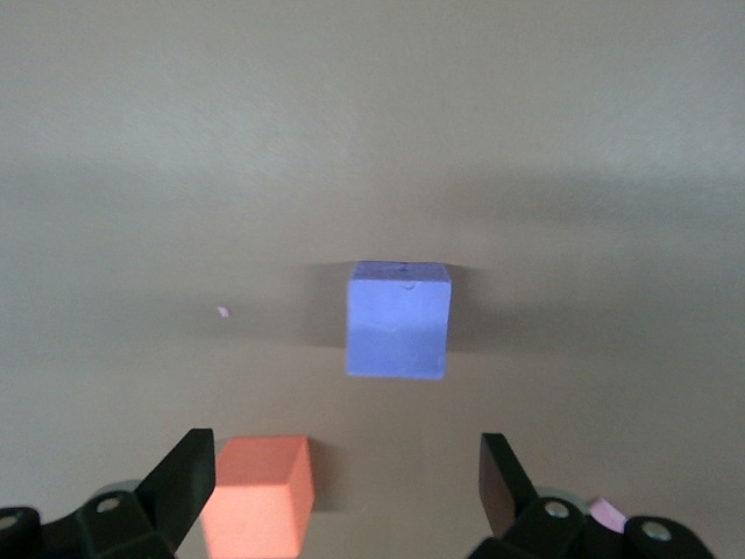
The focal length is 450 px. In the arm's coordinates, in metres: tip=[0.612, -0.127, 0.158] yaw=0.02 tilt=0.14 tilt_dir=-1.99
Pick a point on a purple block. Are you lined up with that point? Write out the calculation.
Purple block: pixel (397, 299)
Spot straight below the gripper: (369, 350)
Gap right in the image ≈ 0.018 m
Gap up in the image ≈ 0.031 m
Image right, in the arm's axes = (cos(yaw), sin(yaw)) = (cos(0.02), sin(0.02)) = (1.000, 0.020)
Image up, in the arm's axes = (-sin(yaw), cos(yaw)) = (-0.020, 1.000)
Move = gap right · image right + gap up · image up = 0.018 · (1.000, 0.020) + 0.031 · (-0.020, 1.000) = (0.017, 0.031) m
New position = tip + move = (0.612, -0.127) + (0.017, 0.031) = (0.629, -0.096) m
Length of the move = √(0.017² + 0.031²) = 0.035 m
Lined up (within 0.02 m)? 0.035 ≥ 0.02, so no
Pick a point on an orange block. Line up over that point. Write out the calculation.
Orange block: pixel (257, 511)
Spot straight below the gripper: (369, 350)
Gap right in the image ≈ -0.078 m
Gap up in the image ≈ -0.117 m
Image right, in the arm's axes = (cos(yaw), sin(yaw)) = (cos(0.02), sin(0.02)) = (1.000, 0.020)
Image up, in the arm's axes = (-sin(yaw), cos(yaw)) = (-0.020, 1.000)
Move = gap right · image right + gap up · image up = -0.078 · (1.000, 0.020) + (-0.117) · (-0.020, 1.000) = (-0.076, -0.119) m
New position = tip + move = (0.612, -0.127) + (-0.076, -0.119) = (0.536, -0.246) m
Length of the move = √((-0.076)² + (-0.119)²) = 0.141 m
Lined up to begin with (within 0.02 m)? 0.141 ≥ 0.02, so no
